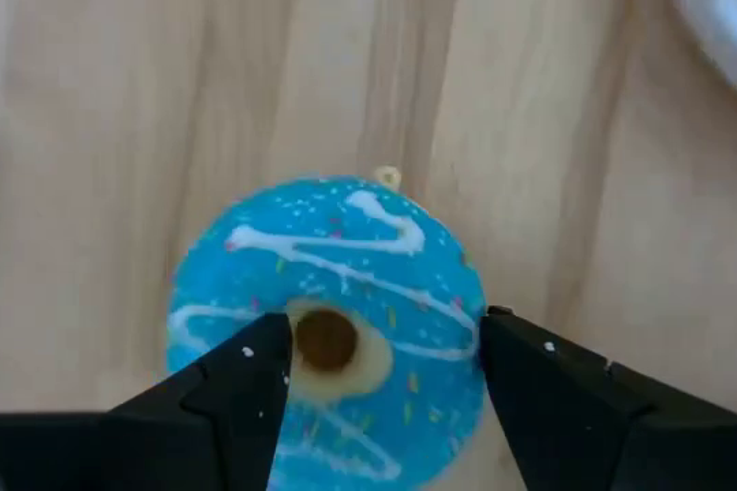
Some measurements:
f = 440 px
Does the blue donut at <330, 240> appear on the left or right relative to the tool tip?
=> left
